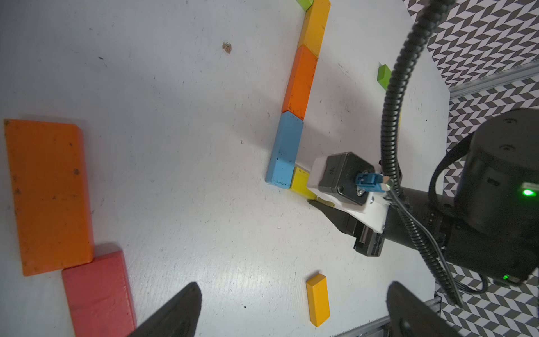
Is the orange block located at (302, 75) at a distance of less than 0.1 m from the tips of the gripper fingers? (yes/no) no
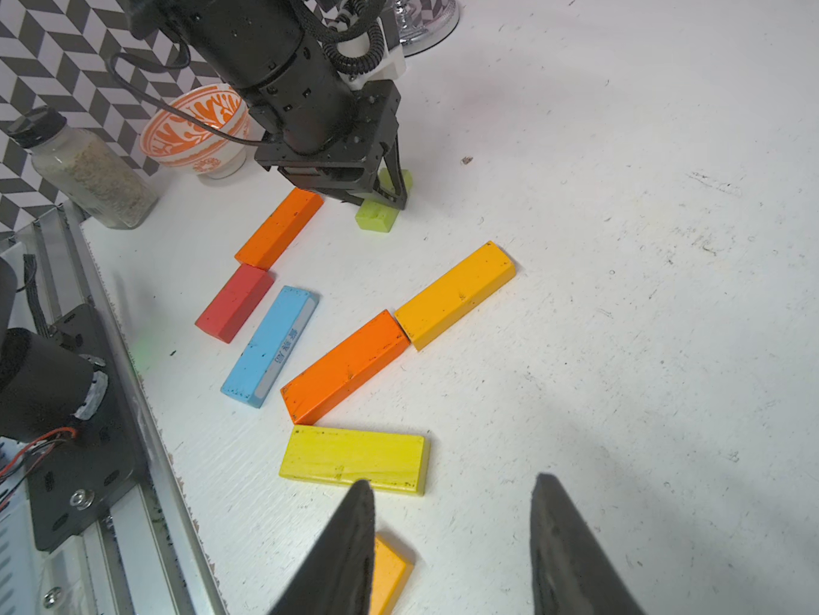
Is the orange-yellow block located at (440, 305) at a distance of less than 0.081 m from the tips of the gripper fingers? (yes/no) no
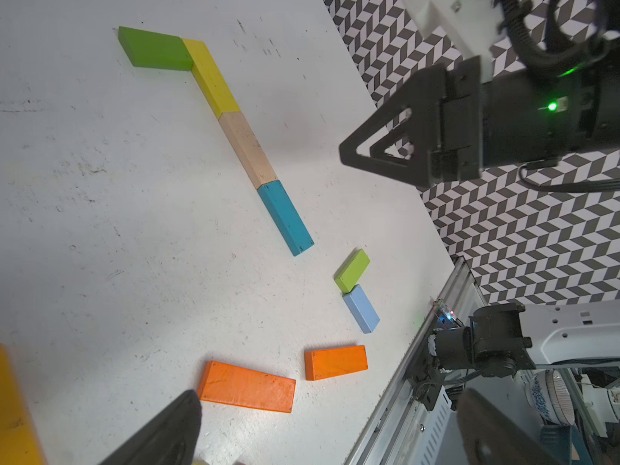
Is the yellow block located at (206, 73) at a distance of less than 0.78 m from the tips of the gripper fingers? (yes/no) yes
